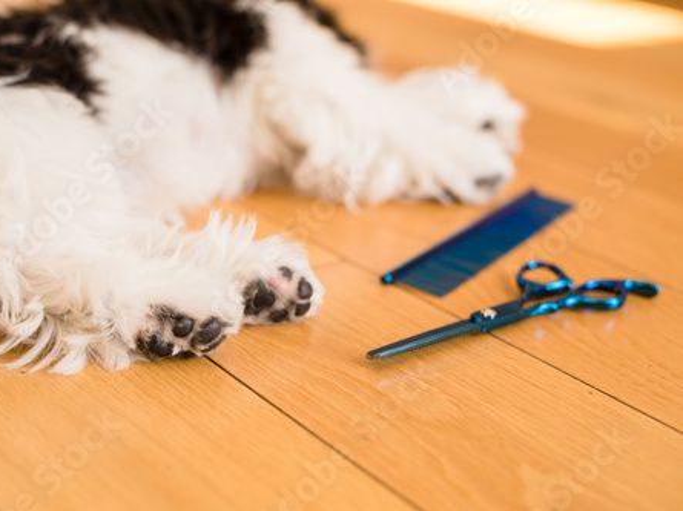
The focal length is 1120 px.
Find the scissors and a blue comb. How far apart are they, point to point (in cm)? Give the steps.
Scissors: pixel (524, 310), depth ≈ 63.0 cm
Blue comb: pixel (478, 246), depth ≈ 73.2 cm
Gap across the image ≈ 3.8 cm
Depth gap = 73.2 − 63.0 = 10.2 cm
Distance = √(gap across the image² + depth gap²) = √(3.8² + 10.2²) = 10.9 cm
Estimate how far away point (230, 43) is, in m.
0.770
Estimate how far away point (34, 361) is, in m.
0.582
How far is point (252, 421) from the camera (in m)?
0.550
